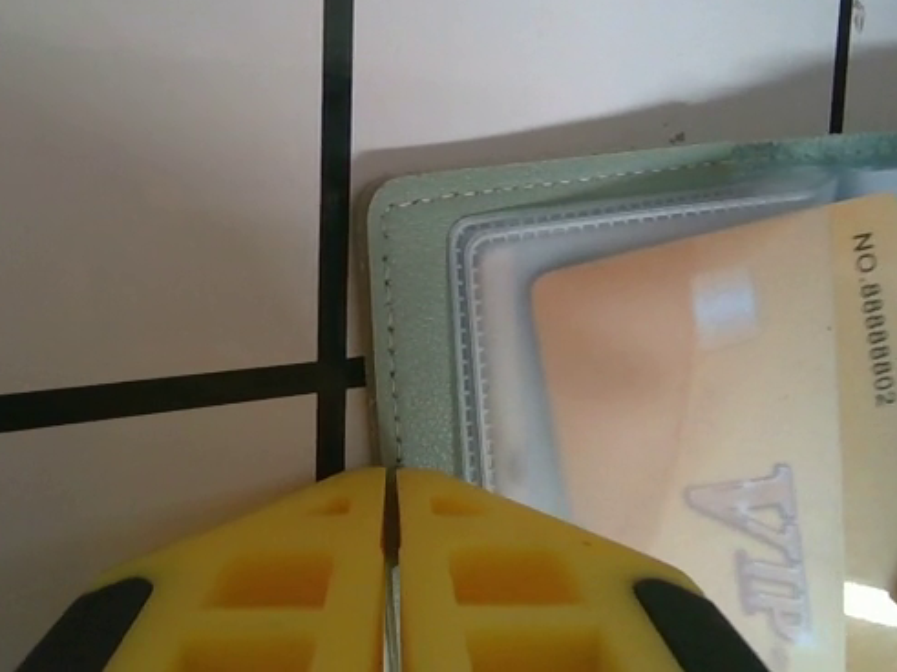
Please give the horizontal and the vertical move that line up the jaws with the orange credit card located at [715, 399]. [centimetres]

4.7 centimetres to the right and 0.4 centimetres up.

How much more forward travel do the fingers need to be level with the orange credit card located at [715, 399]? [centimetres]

Roughly 1.5 centimetres.

